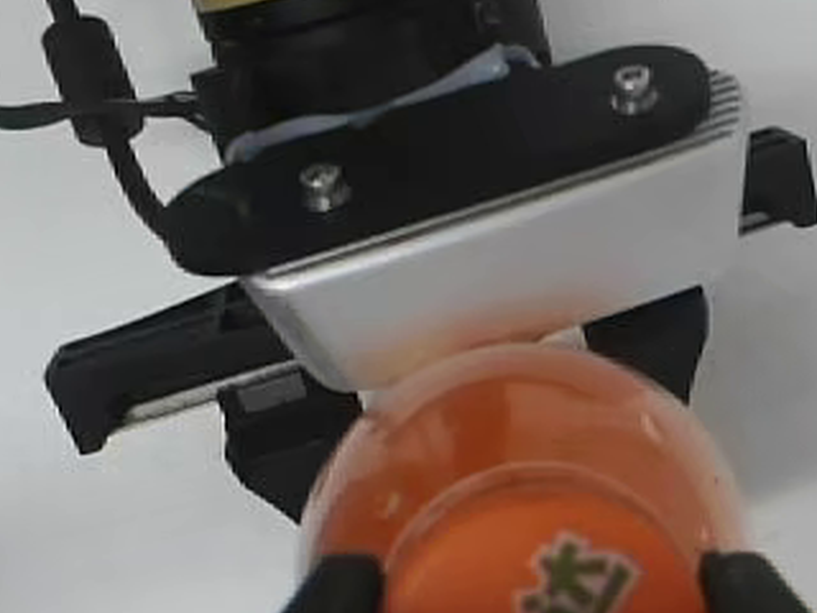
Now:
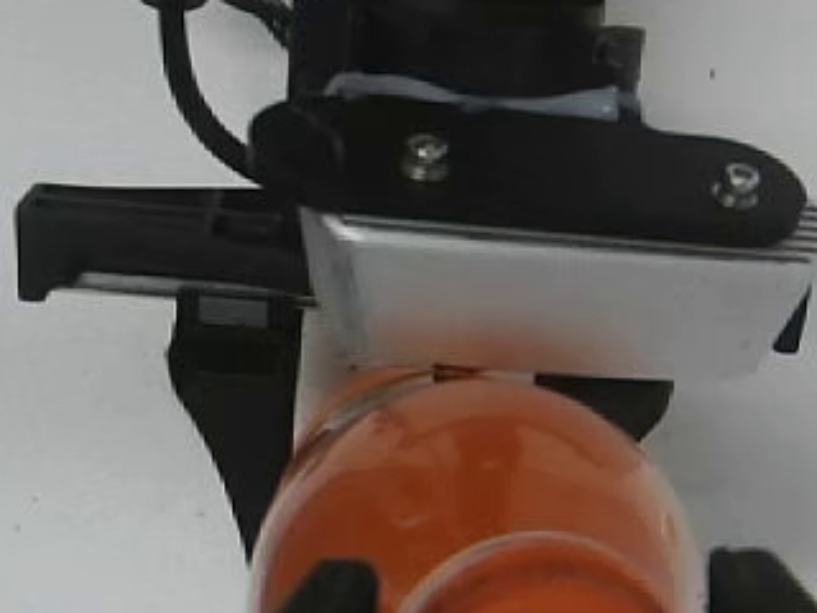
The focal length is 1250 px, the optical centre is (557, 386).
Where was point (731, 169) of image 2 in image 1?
[620, 76]
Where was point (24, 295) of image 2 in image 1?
[83, 449]
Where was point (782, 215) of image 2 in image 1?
[689, 99]
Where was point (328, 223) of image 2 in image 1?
[257, 283]
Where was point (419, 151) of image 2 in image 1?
[314, 183]
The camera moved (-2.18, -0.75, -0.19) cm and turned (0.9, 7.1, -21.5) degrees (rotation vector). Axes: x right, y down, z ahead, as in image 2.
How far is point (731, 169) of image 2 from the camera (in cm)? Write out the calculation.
In image 1: (620, 76)
Lens distortion: small
Corrected for the turn = (620, 76) rotated by (-0.9, -7.1, 21.5) degrees = (574, 113)
Disparity in x = 574 - 731 = -157 px
Pixels from centre = 574 - 557 = 17 px
Depth = (focal length · move right - pixels from centre · move ahead) / disparity = (1250 · (-2.18) - 17 · (-0.19)) / (-157) = (-2725 - (-3.23)) / (-157) = -2721.77 / (-157) = 17.3 cm
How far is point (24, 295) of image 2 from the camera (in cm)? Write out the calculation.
In image 1: (83, 449)
Lens distortion: small
Corrected for the turn = (83, 449) rotated by (-0.9, -7.1, 21.5) degrees = (-93, 254)
Disparity in x = -93 - 24 = -117 px
Pixels from centre = -93 - 557 = -650 px
Depth = (focal length · move right - pixels from centre · move ahead) / disparity = (1250 · (-2.18) - (-650) · (-0.19)) / (-117) = (-2725 - 123.5) / (-117) = -2848.5 / (-117) = 24.3 cm
